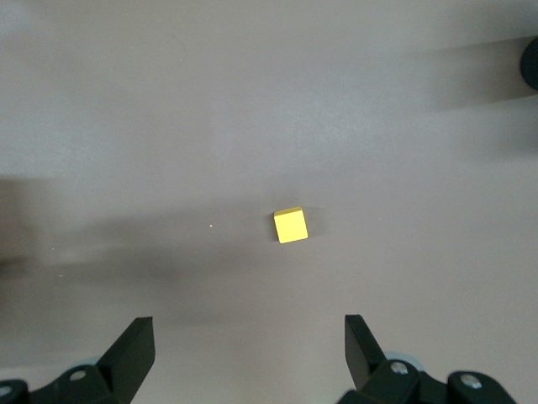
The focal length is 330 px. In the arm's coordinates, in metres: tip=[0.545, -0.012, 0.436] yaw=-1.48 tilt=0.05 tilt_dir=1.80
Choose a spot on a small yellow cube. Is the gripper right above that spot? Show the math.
Small yellow cube: pixel (290, 222)
Going straight down, the gripper lands at: (275, 206)
Offset right in the image ≈ 0.026 m
Offset up in the image ≈ -0.020 m
Image right, in the arm's axes = (cos(yaw), sin(yaw)) = (cos(-1.48), sin(-1.48)) = (0.091, -0.996)
Image up, in the arm's axes = (-sin(yaw), cos(yaw)) = (0.996, 0.091)
Move = offset right × image right + offset up × image up = 0.026 × (0.091, -0.996) + (-0.020) × (0.996, 0.091) = (-0.018, -0.028) m
New position = tip + move = (0.545, -0.012) + (-0.018, -0.028) = (0.527, -0.040) m
Length of the move = √((-0.018)² + (-0.028)²) = 0.033 m
Lined up (within 0.02 m)? 0.033 ≥ 0.02, so no
